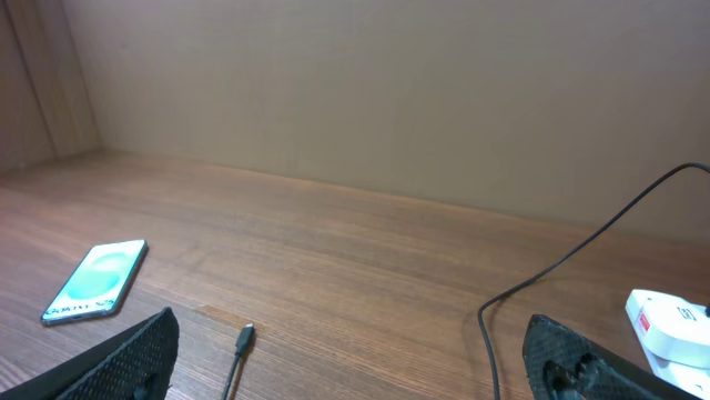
the charger at <240, 353> from gripper fingertips - 268 millimeters
